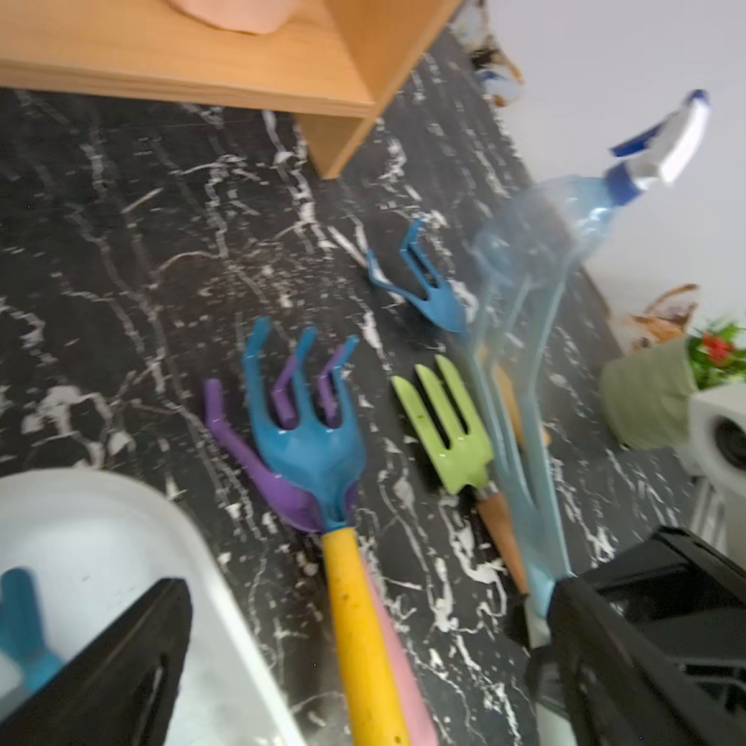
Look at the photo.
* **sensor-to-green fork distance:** 308 mm.
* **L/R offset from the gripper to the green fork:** Right 66 mm.
